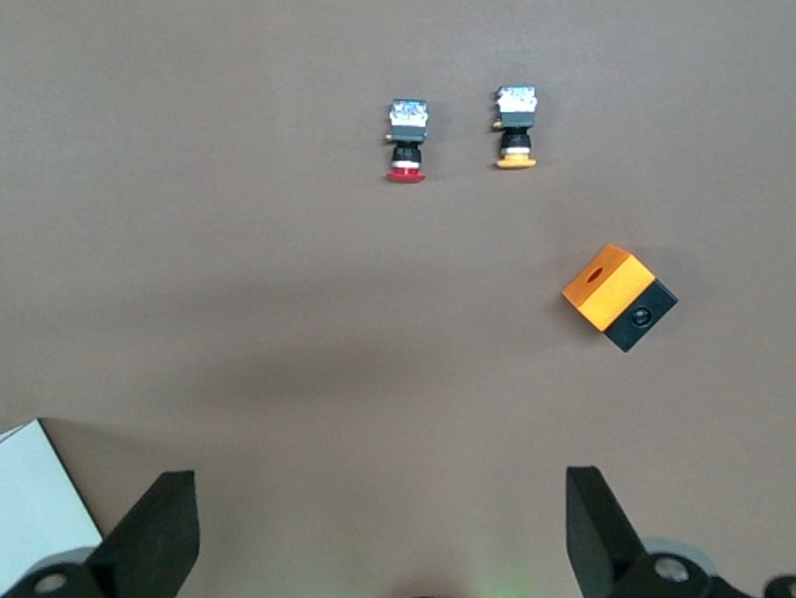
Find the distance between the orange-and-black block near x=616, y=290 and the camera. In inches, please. It's about 23.0in away.
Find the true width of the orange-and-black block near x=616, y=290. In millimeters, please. I'd put it at 90mm.
